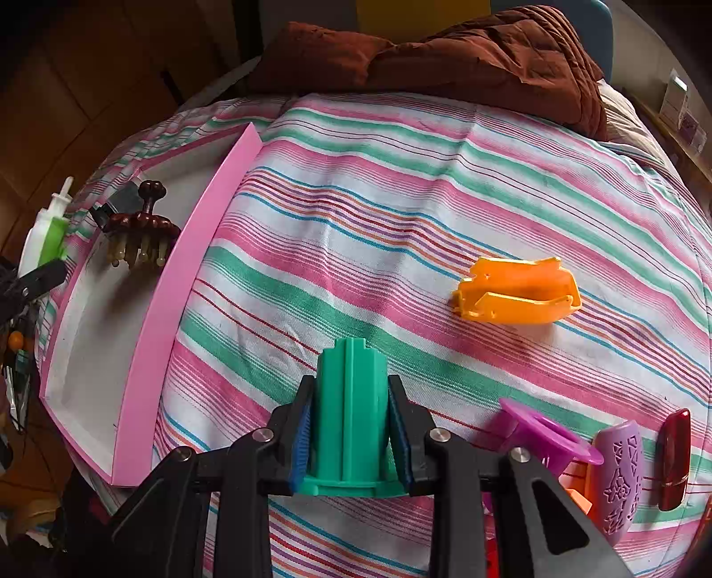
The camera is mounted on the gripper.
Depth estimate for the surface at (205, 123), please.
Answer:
0.29 meters
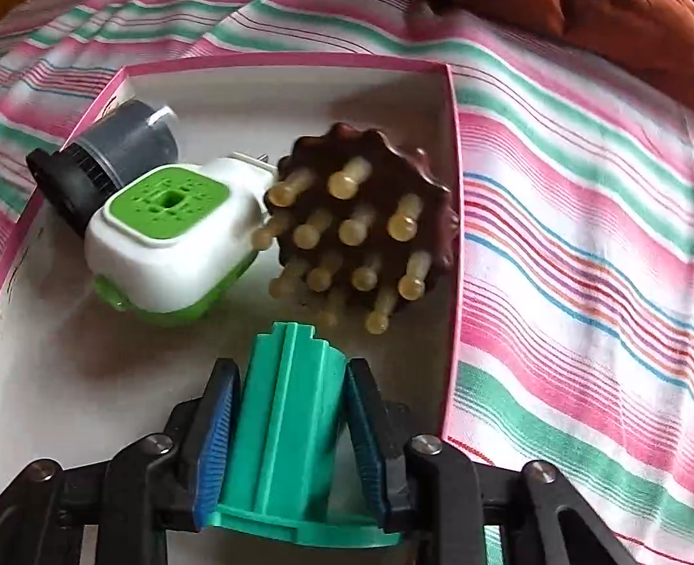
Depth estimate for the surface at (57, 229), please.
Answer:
0.16 meters
